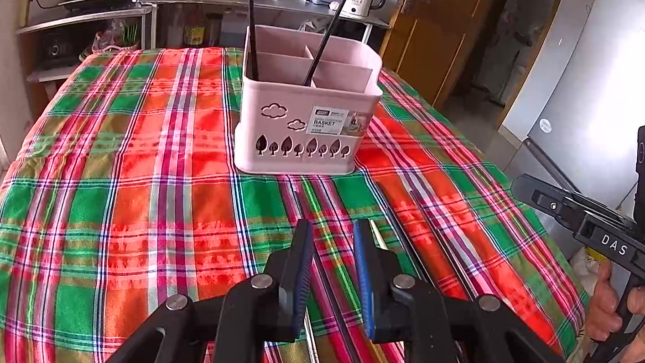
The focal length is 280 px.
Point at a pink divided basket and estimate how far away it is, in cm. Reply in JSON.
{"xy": [292, 128], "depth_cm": 29.0}
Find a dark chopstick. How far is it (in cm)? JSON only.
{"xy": [355, 359], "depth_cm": 17.6}
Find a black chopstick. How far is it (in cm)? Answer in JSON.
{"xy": [312, 69], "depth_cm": 29.0}
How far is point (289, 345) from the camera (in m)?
0.17
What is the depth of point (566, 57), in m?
1.90
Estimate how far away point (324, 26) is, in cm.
146.8
